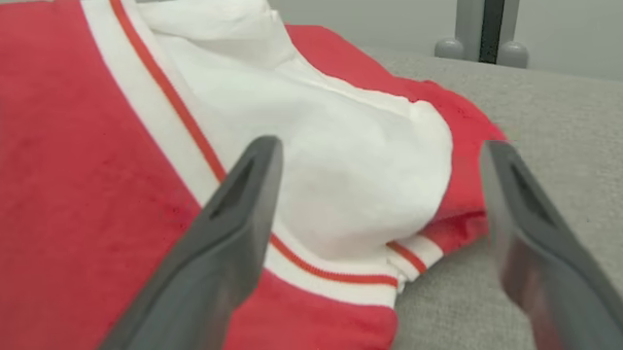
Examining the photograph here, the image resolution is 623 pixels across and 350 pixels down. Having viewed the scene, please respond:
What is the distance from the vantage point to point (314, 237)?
16.9 centimetres

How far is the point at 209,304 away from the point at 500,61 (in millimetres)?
632

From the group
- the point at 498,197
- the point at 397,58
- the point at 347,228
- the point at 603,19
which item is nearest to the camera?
the point at 498,197

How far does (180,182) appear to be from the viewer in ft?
0.49

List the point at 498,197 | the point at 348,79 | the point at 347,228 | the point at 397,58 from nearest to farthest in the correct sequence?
1. the point at 498,197
2. the point at 347,228
3. the point at 348,79
4. the point at 397,58

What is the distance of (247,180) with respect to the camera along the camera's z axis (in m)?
0.10

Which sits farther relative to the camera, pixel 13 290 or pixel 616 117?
pixel 616 117

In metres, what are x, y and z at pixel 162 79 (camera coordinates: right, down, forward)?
(-0.045, -0.029, 0.159)

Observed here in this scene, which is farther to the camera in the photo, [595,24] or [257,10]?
[595,24]

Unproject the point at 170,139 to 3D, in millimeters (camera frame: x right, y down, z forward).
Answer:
(-40, -11, 152)

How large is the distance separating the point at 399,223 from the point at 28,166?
0.11 metres

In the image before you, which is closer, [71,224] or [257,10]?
[71,224]

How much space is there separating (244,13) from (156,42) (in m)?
0.04

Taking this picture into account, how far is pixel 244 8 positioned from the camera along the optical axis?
18.9cm

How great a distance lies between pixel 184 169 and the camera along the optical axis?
0.15m

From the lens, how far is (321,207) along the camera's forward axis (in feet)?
0.55

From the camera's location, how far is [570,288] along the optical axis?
0.07m

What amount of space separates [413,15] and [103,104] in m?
0.55

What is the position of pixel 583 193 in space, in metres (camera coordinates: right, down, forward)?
(0.125, 0.009, 0.220)

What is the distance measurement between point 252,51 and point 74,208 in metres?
0.08

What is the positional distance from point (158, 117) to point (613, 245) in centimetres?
17.8

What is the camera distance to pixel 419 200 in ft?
0.55

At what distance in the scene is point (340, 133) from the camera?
0.17m
